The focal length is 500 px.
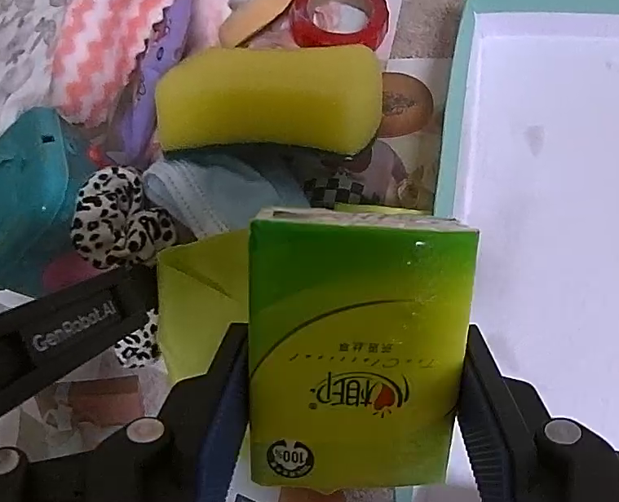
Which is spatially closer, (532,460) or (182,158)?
(532,460)

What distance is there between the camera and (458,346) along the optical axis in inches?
3.98

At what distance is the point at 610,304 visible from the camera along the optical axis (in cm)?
17.2

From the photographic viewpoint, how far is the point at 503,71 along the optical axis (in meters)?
0.220

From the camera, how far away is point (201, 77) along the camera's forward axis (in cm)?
20.6

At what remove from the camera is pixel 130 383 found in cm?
25.7

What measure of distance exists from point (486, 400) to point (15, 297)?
34.0 cm

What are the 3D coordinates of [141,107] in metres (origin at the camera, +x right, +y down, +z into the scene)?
(-0.092, -0.075, 0.252)

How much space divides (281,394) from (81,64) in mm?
213

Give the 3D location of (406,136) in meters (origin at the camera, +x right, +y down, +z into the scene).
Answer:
(0.047, -0.055, 0.235)

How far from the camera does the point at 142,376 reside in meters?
0.256

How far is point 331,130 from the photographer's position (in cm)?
19.2

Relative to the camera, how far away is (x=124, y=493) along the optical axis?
66 mm

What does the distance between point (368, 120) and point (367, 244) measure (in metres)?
0.110

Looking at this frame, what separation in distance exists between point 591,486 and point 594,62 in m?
0.211

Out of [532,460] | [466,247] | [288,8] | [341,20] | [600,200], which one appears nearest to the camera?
[532,460]

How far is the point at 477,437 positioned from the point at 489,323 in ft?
0.351

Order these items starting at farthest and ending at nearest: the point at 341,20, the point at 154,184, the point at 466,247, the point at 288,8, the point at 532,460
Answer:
the point at 341,20
the point at 288,8
the point at 154,184
the point at 466,247
the point at 532,460

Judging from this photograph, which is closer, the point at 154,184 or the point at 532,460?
the point at 532,460

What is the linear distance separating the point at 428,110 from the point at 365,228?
0.522 feet

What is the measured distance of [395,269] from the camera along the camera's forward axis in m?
0.099

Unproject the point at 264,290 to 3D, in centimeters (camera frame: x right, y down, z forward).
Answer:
(-0.9, 0.8, 10.1)

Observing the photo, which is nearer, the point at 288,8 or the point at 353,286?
the point at 353,286
